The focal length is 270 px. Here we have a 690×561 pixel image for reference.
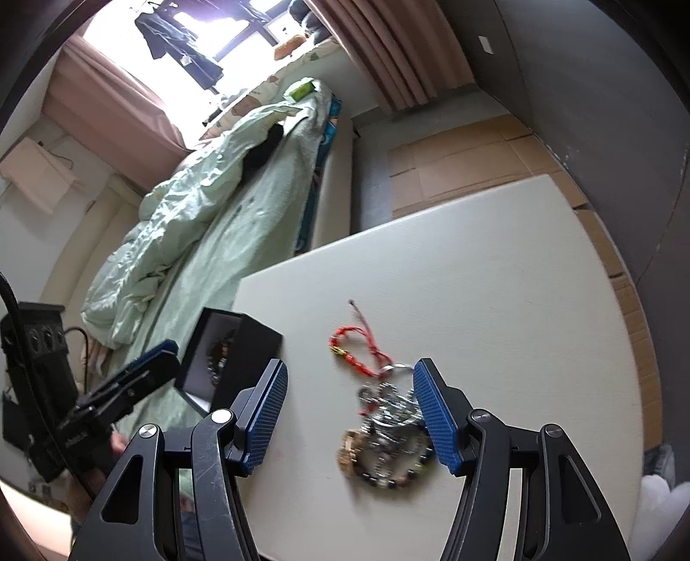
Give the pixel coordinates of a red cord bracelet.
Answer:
(357, 345)

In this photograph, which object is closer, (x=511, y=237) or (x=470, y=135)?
(x=511, y=237)

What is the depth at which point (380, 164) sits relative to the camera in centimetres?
115.5

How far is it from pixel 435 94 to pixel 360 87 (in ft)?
1.469

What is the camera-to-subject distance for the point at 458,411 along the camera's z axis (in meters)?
0.078

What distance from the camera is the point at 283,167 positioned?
620mm

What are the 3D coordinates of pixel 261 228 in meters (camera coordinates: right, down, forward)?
(-0.170, -0.133, 0.494)

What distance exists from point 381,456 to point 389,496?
0.033m

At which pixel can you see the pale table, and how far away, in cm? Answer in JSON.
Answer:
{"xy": [495, 268], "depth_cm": 19.1}

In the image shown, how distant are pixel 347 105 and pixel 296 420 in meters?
1.720

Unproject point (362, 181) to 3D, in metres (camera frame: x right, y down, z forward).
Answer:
(0.066, -0.534, 1.159)

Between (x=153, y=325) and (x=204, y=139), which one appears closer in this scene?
(x=153, y=325)

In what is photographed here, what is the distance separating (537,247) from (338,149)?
3.331ft

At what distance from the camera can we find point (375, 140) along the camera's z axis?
1.305 metres

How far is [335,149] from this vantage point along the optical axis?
3.129 ft

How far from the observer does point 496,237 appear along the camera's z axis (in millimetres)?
201

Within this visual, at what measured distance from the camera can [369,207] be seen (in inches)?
40.95

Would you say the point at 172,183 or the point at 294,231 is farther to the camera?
the point at 172,183

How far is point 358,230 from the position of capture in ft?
3.307
